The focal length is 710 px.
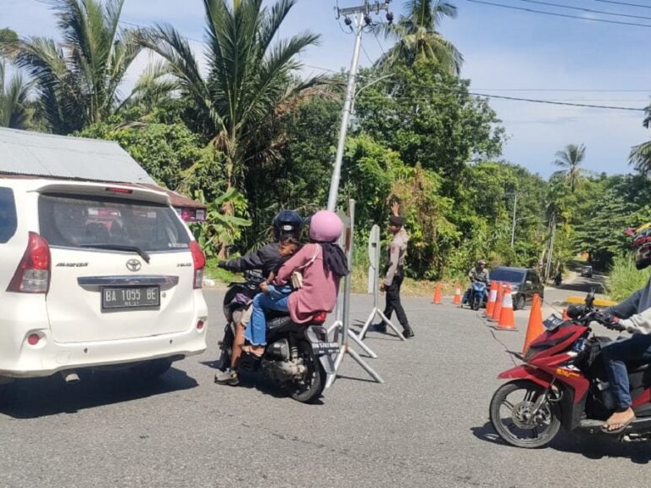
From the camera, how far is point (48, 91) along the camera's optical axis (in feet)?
91.7

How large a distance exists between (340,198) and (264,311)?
21.9 meters

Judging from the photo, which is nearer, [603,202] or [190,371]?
[190,371]

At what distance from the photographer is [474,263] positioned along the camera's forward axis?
3092 cm

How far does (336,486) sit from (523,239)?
212ft

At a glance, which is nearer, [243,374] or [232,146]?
[243,374]

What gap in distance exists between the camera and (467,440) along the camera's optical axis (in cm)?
560

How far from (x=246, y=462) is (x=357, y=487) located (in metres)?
0.80

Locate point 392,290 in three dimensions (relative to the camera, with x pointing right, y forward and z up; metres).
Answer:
(1.01, 10.71, -0.69)

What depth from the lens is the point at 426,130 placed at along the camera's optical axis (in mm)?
30041

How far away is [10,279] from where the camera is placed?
523 cm

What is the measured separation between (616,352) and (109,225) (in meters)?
4.01

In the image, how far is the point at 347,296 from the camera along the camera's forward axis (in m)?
7.98

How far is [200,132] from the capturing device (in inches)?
1001

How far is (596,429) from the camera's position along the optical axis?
205 inches

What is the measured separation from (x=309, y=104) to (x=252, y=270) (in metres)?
20.3

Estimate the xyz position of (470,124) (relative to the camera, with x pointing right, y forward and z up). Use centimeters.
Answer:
(631, 3097, 521)

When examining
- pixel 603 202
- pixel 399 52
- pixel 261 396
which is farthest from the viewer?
pixel 603 202

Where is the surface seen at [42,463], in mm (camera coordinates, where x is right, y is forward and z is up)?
(-1792, 4515, -1389)

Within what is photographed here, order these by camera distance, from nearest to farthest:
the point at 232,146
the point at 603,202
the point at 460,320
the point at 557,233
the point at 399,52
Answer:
the point at 460,320 < the point at 232,146 < the point at 399,52 < the point at 603,202 < the point at 557,233

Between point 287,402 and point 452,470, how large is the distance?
6.64ft

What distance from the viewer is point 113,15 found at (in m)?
27.0

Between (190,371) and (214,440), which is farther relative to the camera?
(190,371)
